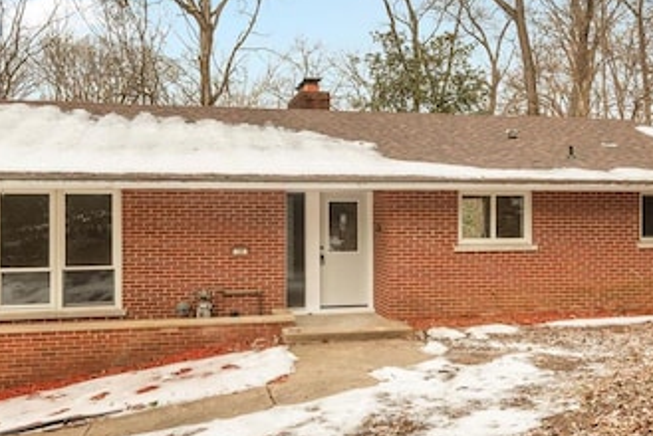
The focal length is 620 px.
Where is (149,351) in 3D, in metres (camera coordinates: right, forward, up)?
(-2.54, 8.79, -1.92)

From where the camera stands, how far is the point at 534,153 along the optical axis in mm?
12029

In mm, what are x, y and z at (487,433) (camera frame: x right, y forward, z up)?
(1319, 5215, -1779)

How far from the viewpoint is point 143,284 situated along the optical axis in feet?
31.4

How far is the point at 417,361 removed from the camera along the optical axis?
26.0ft

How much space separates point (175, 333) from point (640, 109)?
78.4 ft

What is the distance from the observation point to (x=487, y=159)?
11.4 m

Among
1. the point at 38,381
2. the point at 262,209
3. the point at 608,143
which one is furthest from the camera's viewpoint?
the point at 608,143

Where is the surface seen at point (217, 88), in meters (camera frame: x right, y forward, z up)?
(-3.88, 21.87, 4.59)

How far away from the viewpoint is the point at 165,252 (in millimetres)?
9703

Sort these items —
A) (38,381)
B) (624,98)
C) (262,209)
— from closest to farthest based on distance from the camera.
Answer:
(38,381) → (262,209) → (624,98)

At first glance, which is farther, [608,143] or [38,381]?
[608,143]

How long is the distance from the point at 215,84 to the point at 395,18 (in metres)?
7.51

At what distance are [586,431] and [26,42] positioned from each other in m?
22.4

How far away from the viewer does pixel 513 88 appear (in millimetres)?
27007

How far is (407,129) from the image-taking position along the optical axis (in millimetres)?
12971

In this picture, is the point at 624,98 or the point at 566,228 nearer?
the point at 566,228

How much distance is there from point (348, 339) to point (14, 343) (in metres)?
4.65

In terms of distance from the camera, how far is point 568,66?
2523cm

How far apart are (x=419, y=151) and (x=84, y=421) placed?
7.38 metres

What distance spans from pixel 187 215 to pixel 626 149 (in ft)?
28.9

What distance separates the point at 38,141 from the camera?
9.68 metres

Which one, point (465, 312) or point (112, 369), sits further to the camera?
point (465, 312)
